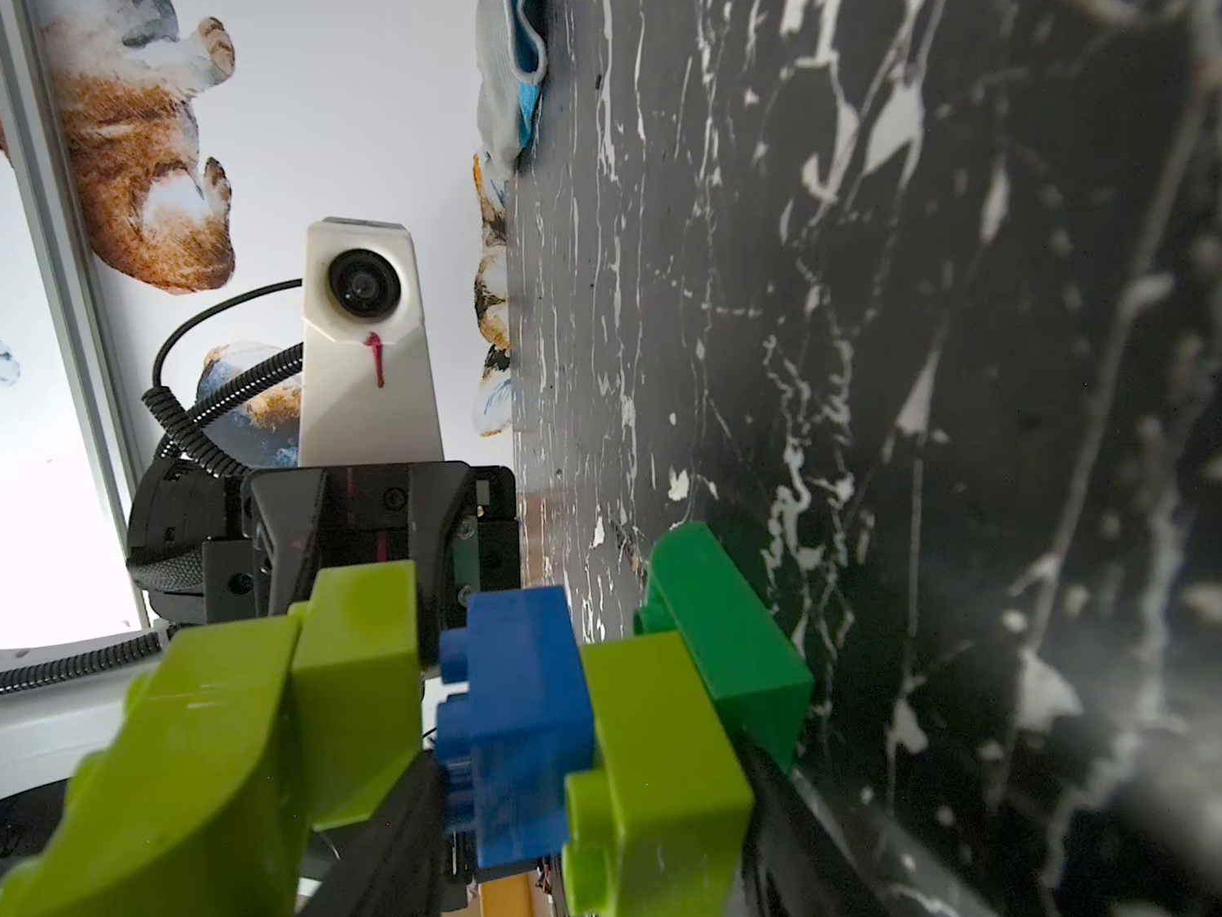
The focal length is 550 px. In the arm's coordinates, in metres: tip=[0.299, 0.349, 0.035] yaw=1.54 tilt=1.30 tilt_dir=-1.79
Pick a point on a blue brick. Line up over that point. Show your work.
Blue brick: at (515, 729)
Where the gripper would land: (603, 776)
Offset right in the image ≈ 0.011 m, after correcting for the viewing angle (in raw pixels, the point is left of the landing spot)
Offset up in the image ≈ 0.021 m
Image right, in the arm's axes = (cos(yaw), sin(yaw)) = (cos(1.54), sin(1.54)) = (0.031, 1.000)
Image up, in the arm's axes = (-sin(yaw), cos(yaw)) = (-1.000, 0.031)
Move = offset right × image right + offset up × image up = 0.011 × (0.031, 1.000) + 0.021 × (-1.000, 0.031) = (-0.021, 0.012) m
New position = tip + move = (0.299, 0.349) + (-0.021, 0.012) = (0.278, 0.361) m
Distance to move = √((-0.021)² + 0.012²) = 0.024 m
Already lined up (within 0.02 m)? 0.024 ≥ 0.02, so no
